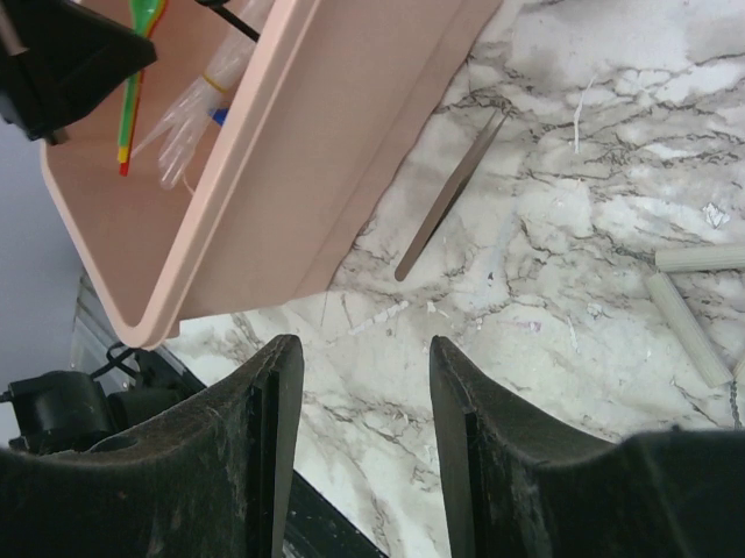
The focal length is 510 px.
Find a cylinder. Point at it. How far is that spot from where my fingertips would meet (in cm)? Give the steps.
Where the fingertips would meet: pixel (364, 346), depth ≈ 14.9 cm
Cylinder: pixel (665, 297), depth ≈ 22.9 cm
Ahead = object depth − fingertip depth = 22.9 − 14.9 = 8.0 cm
Right of the fingertips ≈ 13.4 cm
Down from the fingertips ≈ -1.2 cm
Total distance = √(ahead² + right² + down²) = √(8.0² + 13.4² + (-1.2)²) = 15.7 cm
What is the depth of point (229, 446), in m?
0.081
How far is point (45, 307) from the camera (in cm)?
66.7
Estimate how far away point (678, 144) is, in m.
0.234
